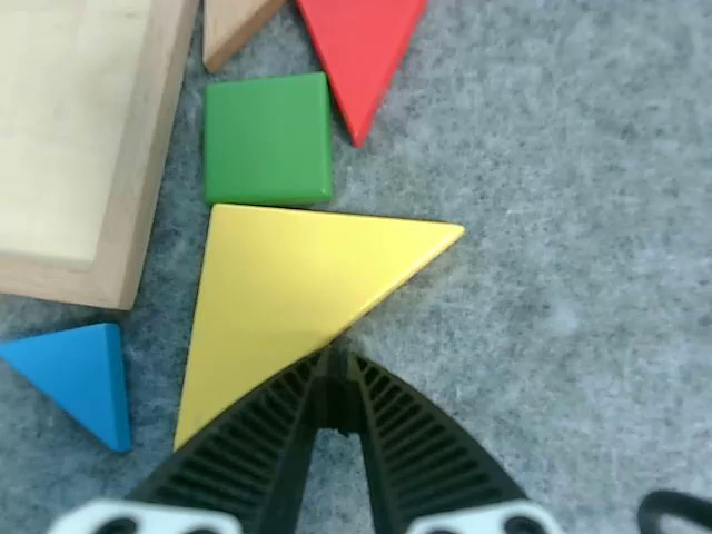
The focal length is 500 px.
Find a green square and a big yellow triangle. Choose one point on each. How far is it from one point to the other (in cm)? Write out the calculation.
Green square: pixel (268, 138), depth ≈ 13.9 cm
Big yellow triangle: pixel (294, 295), depth ≈ 12.9 cm
Difference in the image plane ≈ 4.4 cm
Depth difference = 13.9 − 12.9 = 1.0 cm
Straight-line distance = √(difference in the image plane² + depth difference²) = √(4.4² + 1.0²) = 4.5 cm
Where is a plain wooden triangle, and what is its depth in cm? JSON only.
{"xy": [230, 25], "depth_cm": 14.6}
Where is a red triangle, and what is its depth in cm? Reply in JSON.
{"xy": [359, 50], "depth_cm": 14.1}
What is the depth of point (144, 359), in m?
0.142
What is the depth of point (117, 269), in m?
0.138
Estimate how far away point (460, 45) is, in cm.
14.7
